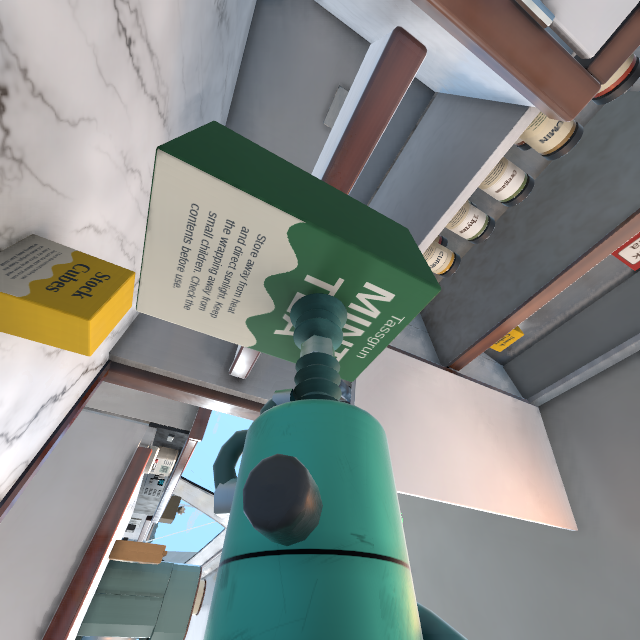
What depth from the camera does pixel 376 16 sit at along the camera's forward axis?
14.07 inches

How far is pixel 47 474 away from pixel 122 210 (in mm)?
944

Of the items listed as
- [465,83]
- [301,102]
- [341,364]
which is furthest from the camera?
[301,102]

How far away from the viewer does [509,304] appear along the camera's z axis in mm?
539

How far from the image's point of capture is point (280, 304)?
121 mm

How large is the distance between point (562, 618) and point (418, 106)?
1.02 meters

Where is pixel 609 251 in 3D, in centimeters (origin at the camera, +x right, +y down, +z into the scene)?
(44.0, -10.4, 43.7)

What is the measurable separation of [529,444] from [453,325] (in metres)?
0.28

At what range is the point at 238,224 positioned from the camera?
9.8 cm

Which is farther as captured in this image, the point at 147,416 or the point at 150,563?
the point at 150,563

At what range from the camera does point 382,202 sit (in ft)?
2.05

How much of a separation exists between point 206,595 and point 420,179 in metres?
3.79

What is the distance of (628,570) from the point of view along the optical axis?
0.48 m

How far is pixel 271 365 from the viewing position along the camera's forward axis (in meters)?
0.60

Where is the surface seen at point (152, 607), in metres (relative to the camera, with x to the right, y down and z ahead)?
(-0.711, 1.221, 1.219)

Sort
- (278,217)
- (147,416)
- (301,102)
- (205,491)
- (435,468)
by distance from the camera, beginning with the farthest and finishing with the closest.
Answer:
(205,491), (147,416), (301,102), (435,468), (278,217)

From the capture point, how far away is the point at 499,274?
0.58 meters

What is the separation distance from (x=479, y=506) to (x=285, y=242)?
1.771ft

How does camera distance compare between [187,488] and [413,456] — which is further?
[187,488]

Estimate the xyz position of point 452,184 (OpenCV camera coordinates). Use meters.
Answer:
(0.184, -0.188, 0.398)

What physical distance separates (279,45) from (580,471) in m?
1.01

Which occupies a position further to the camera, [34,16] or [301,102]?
[301,102]

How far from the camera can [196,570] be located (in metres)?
1.37
